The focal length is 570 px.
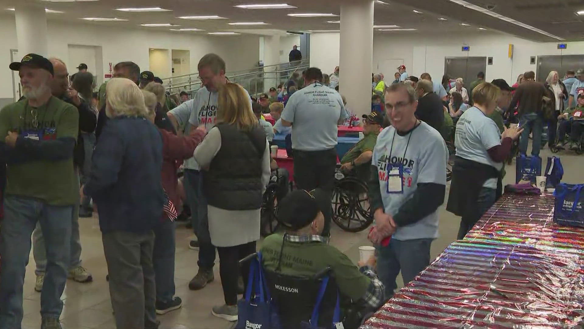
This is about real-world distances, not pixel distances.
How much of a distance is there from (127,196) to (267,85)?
17.3m

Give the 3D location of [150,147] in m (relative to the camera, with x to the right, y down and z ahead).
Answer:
(-0.72, -0.09, 2.93)

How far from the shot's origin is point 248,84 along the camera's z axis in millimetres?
19016

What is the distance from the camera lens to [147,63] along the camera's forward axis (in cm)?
2169

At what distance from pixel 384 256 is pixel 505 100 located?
3.14 meters

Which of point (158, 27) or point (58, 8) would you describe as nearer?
point (58, 8)

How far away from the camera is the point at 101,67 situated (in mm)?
19797

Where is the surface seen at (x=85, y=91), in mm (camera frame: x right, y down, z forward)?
(-1751, -620, 4855)

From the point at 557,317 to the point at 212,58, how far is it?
9.25ft

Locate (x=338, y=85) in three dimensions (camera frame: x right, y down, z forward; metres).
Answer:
(0.94, -1.58, 11.46)

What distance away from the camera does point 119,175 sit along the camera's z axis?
113 inches

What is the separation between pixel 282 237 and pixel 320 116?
2777 millimetres

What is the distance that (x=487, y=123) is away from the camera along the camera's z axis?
3787mm

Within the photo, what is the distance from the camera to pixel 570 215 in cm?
323

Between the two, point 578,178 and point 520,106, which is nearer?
point 578,178

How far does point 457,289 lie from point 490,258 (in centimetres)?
47

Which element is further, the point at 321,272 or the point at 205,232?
the point at 205,232

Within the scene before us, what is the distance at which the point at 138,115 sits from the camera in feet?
9.65

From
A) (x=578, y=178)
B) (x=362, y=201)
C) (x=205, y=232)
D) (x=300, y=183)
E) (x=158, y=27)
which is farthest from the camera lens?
(x=158, y=27)

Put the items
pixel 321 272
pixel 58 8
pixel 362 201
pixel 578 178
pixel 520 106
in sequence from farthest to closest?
pixel 58 8 > pixel 520 106 > pixel 578 178 > pixel 362 201 > pixel 321 272

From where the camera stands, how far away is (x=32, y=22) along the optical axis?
13.7m

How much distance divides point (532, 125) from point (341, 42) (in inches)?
151

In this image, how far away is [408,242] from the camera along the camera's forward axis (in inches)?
108
